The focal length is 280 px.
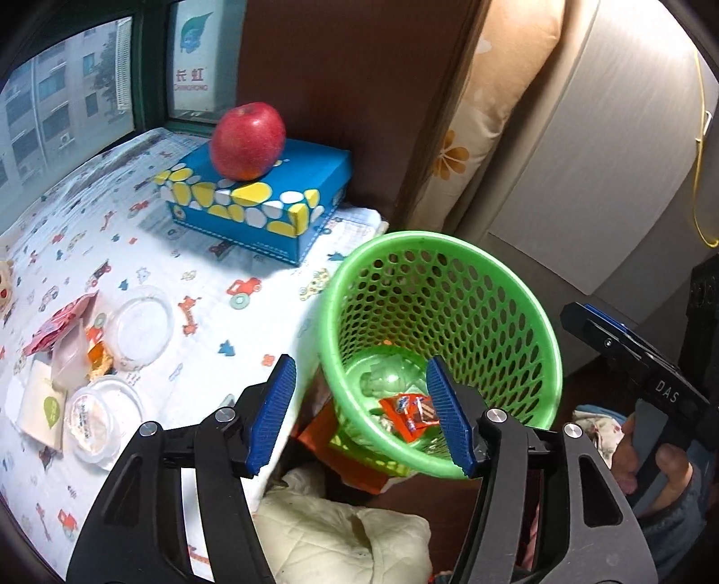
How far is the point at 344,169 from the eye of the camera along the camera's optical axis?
33.4 centimetres

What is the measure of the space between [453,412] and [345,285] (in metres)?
0.189

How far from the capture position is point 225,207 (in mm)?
264

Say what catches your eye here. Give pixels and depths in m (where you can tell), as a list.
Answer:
- white paper packet [43,407]
- green basket [508,288]: 0.319 m
- red apple [248,140]: 0.228 m
- printed cloth [202,279]: 0.286 m
- blue box [270,198]: 0.256 m
- pink wrapper [59,321]

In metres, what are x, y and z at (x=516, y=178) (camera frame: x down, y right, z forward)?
(-0.240, 0.330, 0.493)

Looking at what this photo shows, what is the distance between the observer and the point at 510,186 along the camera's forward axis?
0.514 metres

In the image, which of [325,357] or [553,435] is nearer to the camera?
[553,435]

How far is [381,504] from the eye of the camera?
63.9 cm

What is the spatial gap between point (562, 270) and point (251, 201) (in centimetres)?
69.4

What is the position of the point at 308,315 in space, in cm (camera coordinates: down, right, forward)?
(2.6, -5.4, 27.9)

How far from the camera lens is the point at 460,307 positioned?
378 mm

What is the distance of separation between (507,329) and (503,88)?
495 mm

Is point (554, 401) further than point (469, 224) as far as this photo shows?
No

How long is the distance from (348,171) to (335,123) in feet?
0.235

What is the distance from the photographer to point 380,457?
1.207ft

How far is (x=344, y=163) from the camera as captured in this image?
328mm

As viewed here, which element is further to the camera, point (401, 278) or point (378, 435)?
point (401, 278)

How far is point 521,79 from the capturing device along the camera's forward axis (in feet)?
1.248
